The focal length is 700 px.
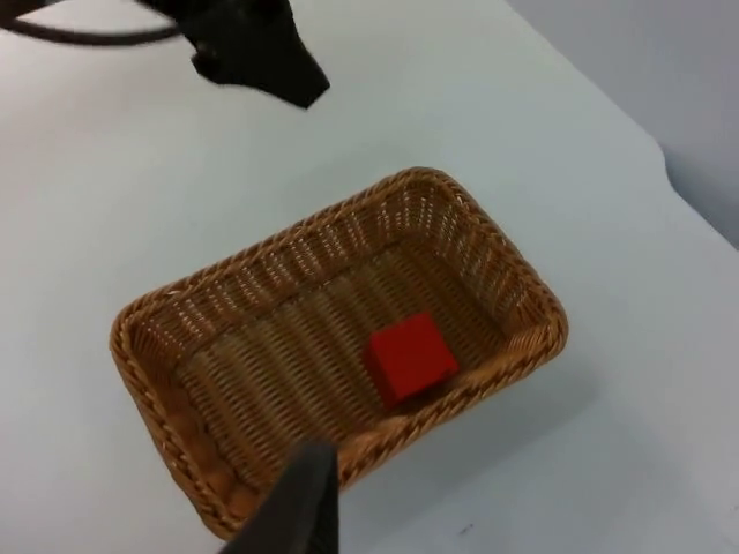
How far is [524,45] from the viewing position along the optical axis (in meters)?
0.754

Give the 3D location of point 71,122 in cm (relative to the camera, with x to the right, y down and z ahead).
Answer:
(-27.8, -16.3, 66.6)

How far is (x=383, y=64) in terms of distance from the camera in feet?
2.391

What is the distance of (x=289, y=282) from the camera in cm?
56.6

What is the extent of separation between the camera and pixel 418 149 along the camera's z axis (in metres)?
0.677

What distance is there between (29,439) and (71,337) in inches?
3.30

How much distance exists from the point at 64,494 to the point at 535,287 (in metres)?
0.374

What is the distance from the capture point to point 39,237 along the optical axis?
0.604 m

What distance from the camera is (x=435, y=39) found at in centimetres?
75.0

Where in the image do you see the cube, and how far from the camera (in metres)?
[410,359], 0.499 metres

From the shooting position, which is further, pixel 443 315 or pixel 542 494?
pixel 443 315

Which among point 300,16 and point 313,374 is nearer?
point 313,374

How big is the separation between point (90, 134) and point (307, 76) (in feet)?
1.129

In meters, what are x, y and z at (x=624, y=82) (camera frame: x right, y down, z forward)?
(0.252, -0.211, 0.699)

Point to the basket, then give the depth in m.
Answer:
(151, 382), 0.482 m

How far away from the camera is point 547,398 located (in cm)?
56.1

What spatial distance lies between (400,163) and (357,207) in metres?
0.128

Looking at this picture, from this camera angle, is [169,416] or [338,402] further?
[338,402]

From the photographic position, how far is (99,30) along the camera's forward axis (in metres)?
0.725
